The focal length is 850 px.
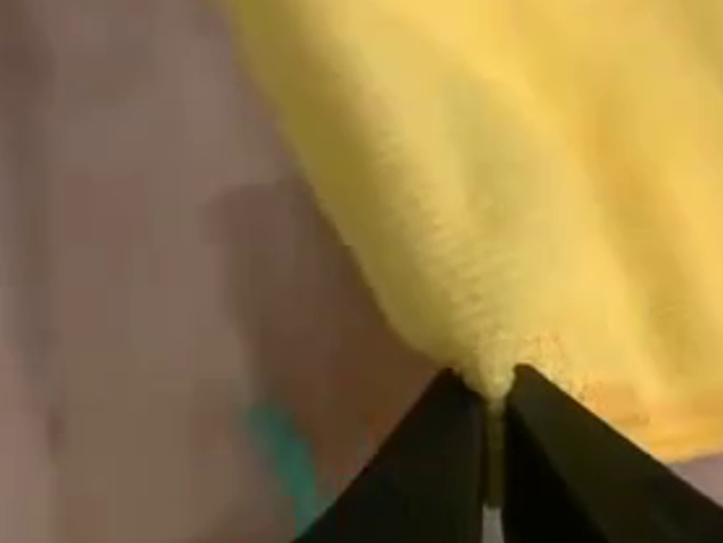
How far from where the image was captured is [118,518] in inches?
7.74

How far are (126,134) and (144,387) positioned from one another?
0.060m

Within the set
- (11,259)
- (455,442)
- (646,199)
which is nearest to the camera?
(455,442)

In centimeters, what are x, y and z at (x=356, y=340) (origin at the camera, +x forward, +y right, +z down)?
(19.9, -0.1, 1.6)

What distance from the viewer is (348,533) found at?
0.213 ft

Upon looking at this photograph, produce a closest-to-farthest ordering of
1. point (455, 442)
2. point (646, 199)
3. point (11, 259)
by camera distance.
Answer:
point (455, 442) < point (646, 199) < point (11, 259)

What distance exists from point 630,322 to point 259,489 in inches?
3.58

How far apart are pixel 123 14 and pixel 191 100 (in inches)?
1.08

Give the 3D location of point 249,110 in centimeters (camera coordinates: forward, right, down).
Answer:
(20.5, -2.6, -3.8)

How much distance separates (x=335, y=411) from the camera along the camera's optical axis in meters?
0.198

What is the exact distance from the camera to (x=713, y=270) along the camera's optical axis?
182mm

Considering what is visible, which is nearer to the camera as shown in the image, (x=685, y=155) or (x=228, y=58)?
(x=685, y=155)

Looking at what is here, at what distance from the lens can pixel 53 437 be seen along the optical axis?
0.653 ft

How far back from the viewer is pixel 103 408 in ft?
0.654

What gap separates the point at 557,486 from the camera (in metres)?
0.072

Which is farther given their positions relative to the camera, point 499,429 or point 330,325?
point 330,325

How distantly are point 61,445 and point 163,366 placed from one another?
29 millimetres

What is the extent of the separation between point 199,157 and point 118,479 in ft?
0.251

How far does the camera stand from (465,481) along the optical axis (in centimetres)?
7.3

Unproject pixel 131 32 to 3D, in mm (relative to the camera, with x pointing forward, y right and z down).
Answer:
(208, -55, -58)

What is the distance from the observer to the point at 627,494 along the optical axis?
70 millimetres

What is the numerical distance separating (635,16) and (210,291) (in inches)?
4.61
